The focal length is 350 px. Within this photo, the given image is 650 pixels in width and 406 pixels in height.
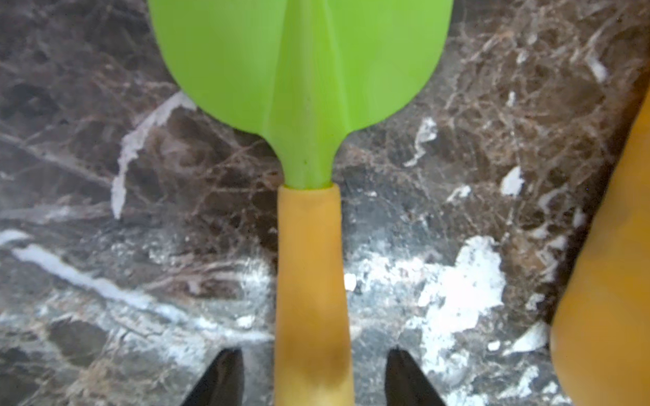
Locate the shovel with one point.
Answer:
[308, 237]

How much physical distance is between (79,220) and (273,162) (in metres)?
0.06

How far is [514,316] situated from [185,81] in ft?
0.46

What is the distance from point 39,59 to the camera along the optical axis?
7.9 centimetres

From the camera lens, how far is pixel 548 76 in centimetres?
10.8

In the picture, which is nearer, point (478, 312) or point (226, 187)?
point (226, 187)

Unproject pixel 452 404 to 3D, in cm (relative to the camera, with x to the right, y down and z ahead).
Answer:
(5.2, 7.8, 15.5)

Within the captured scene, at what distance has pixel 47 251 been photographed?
3.80 inches

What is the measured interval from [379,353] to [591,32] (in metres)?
0.12

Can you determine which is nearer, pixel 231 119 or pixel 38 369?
pixel 231 119

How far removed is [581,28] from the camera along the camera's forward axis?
0.10 meters

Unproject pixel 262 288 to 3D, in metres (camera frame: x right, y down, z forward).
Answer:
(-0.021, 0.025, 0.115)

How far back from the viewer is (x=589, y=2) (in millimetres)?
101

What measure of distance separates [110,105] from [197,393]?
0.224ft

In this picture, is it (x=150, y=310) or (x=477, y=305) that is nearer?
(x=150, y=310)

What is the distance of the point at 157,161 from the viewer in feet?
0.31

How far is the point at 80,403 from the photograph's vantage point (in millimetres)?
118

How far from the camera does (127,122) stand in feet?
0.29
